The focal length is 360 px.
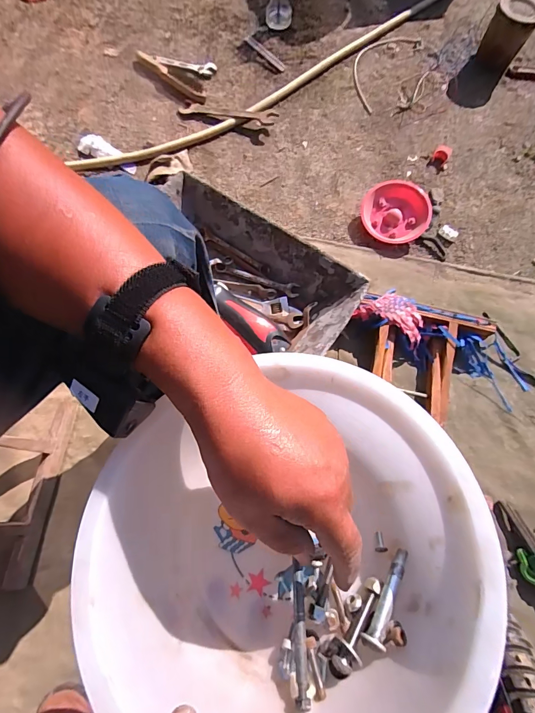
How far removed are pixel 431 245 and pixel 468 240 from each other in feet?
0.307

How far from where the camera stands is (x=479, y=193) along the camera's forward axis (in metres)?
0.922

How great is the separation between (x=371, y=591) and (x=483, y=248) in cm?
87.8

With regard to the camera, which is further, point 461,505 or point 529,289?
point 529,289

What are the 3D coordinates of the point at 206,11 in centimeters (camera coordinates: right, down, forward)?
(-18.6, -105.9, 111.0)

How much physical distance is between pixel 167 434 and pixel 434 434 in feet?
0.653

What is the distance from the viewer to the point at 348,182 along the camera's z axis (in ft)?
3.066

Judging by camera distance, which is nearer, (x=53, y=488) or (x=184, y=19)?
(x=53, y=488)

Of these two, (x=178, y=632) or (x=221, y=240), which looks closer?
(x=178, y=632)

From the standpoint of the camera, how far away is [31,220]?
207 mm

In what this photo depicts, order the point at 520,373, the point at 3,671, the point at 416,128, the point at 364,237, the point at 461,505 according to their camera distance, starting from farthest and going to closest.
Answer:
the point at 416,128 → the point at 364,237 → the point at 520,373 → the point at 3,671 → the point at 461,505

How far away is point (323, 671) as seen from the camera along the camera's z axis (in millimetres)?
236

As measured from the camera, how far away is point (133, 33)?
1.100m

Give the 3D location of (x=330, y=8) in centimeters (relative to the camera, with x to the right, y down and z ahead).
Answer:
(19.4, -106.5, 110.7)

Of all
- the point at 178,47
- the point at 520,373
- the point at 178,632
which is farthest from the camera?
the point at 178,47

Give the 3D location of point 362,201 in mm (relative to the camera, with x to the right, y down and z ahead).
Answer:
(235, -387, 901)

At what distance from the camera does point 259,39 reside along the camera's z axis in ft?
3.491

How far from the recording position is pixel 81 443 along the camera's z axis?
2.289 feet

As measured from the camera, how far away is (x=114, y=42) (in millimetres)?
1090

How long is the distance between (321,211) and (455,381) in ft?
1.682

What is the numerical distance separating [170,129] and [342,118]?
0.471 m

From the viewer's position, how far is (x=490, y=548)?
8.14 inches

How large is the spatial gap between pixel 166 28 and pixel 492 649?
60.23 inches
